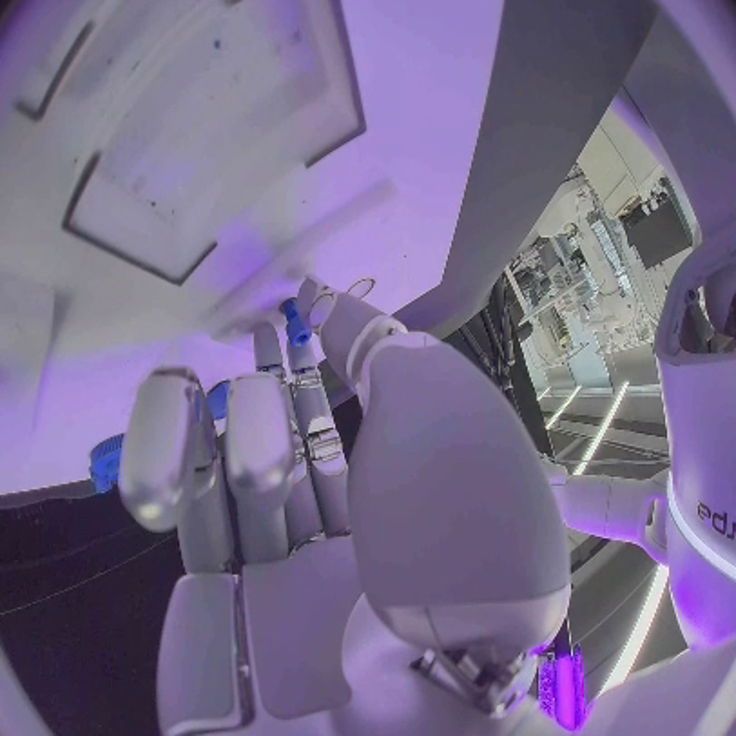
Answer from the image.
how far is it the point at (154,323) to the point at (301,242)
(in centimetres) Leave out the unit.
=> 7
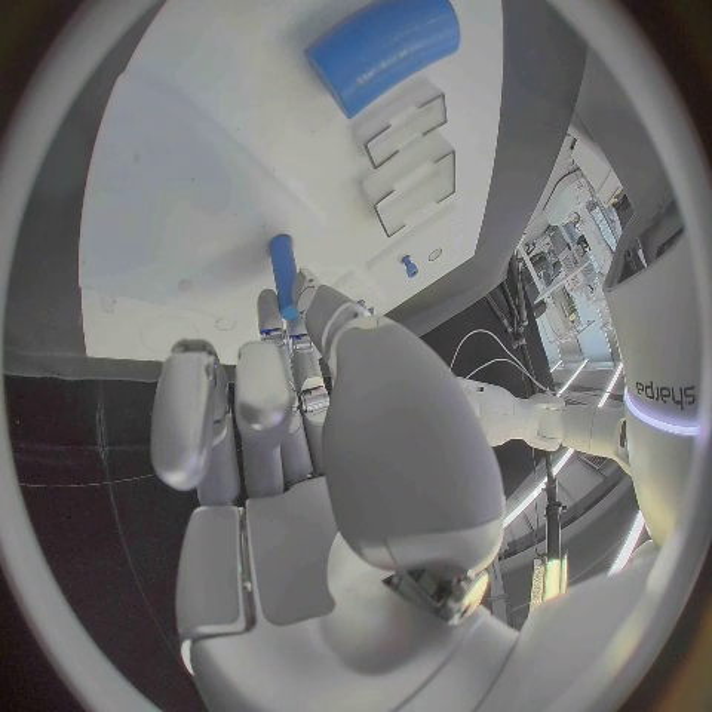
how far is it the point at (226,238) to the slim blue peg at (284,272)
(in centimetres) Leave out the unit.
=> 5
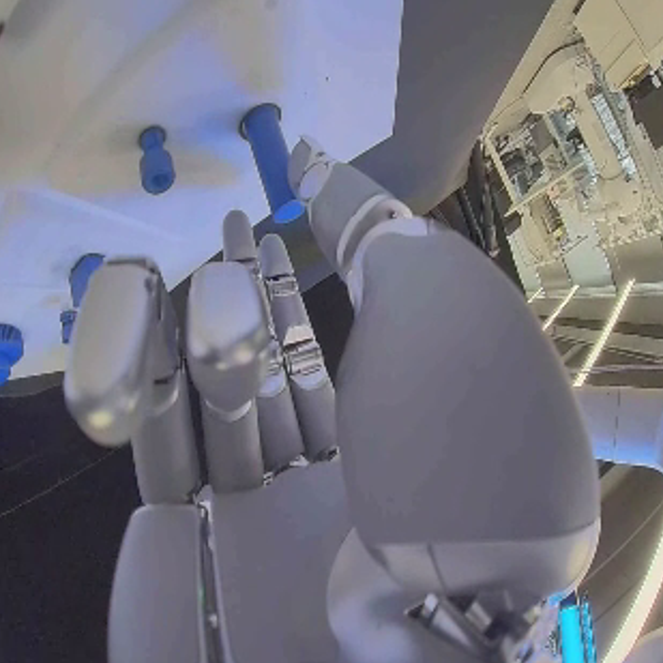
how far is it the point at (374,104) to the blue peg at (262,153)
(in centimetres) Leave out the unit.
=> 9
